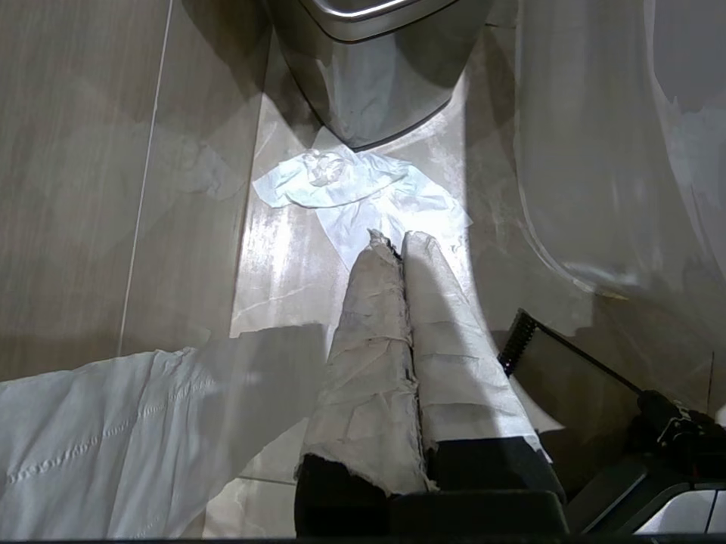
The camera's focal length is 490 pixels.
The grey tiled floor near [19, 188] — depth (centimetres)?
About 23.2 centimetres.

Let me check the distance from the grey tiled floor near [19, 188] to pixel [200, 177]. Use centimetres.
About 24.3 centimetres.

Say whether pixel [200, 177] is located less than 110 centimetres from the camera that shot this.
Yes.

